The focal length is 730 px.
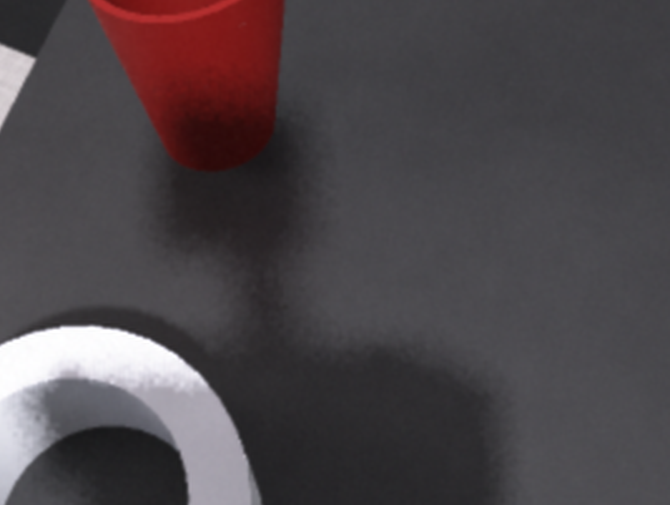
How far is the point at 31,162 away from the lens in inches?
12.10

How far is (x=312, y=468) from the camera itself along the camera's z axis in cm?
24.2

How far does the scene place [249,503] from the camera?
7.44 inches

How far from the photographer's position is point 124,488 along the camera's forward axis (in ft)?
0.78

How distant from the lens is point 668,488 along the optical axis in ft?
0.80

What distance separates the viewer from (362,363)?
261 mm
